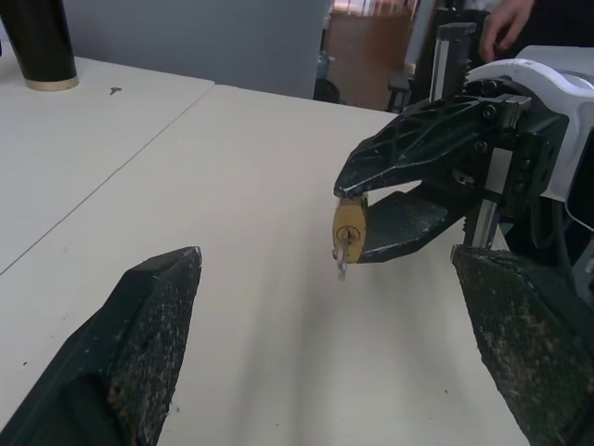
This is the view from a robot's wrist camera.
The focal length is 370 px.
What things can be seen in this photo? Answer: A white table, black gripper fingers, a small brass-coloured object with a keyhole, a dark cylinder and part of a person's hand.
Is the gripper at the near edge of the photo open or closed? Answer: Open
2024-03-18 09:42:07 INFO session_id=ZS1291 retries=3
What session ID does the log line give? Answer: ZS1291
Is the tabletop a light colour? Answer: Yes, it's whitish.
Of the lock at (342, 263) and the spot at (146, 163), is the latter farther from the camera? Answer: Yes.
